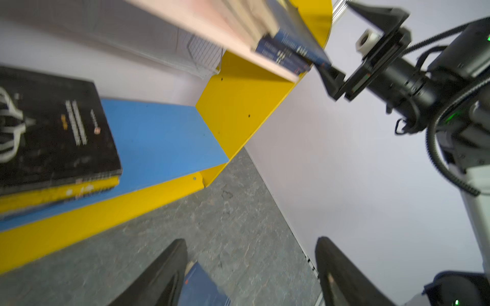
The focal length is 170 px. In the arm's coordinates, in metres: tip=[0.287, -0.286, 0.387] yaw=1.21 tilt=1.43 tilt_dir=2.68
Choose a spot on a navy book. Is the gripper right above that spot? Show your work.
Navy book: at (293, 35)
Spot straight below the gripper: below the image
Offset right in the image ≈ 0.002 m
Offset up in the image ≈ 0.203 m
Image right, in the arm's axes = (cos(yaw), sin(yaw)) = (cos(1.21), sin(1.21)) = (0.353, 0.936)
Image up, in the arm's axes = (-sin(yaw), cos(yaw)) = (-0.936, 0.353)
Move = offset right × image right + offset up × image up = 0.002 × (0.353, 0.936) + 0.203 × (-0.936, 0.353) = (-0.189, 0.074) m
Target = tip + move = (0.287, -0.286) + (-0.189, 0.074) = (0.098, -0.212) m
Length of the move = √((-0.189)² + 0.074²) = 0.203 m
Lined up (within 0.02 m)? 0.203 ≥ 0.02, so no
